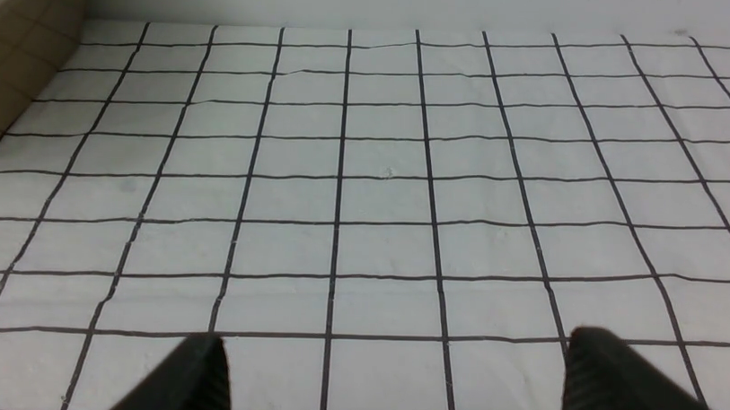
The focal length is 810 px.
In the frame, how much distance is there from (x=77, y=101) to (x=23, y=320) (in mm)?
195

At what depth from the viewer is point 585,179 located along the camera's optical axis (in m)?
0.433

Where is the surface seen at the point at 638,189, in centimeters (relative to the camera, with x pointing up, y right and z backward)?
(0.8, 14.3, -42.5)

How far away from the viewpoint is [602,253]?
38.2 cm

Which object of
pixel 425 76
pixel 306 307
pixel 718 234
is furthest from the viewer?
pixel 425 76

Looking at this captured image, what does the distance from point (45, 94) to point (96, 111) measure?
0.137 feet

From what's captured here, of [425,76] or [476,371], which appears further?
[425,76]

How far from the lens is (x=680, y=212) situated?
1.339 feet

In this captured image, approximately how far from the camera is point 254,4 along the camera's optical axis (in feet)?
1.921

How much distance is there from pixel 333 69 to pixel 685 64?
0.775 feet

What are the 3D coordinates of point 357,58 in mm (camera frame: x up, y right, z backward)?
(100, -5, -552)

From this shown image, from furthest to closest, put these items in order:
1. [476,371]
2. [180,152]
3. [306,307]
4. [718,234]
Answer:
1. [180,152]
2. [718,234]
3. [306,307]
4. [476,371]

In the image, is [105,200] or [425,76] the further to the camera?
[425,76]

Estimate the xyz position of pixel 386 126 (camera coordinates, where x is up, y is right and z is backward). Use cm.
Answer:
(4.6, 1.3, -47.9)

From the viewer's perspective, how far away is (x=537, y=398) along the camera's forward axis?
0.311m

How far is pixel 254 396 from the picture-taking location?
31.2 centimetres

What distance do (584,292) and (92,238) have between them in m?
0.229

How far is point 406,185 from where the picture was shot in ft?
1.406

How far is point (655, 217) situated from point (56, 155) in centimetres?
32.0

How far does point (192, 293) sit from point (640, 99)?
307 mm

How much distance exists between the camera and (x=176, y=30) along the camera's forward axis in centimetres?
59.1

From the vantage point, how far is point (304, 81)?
1.728 ft
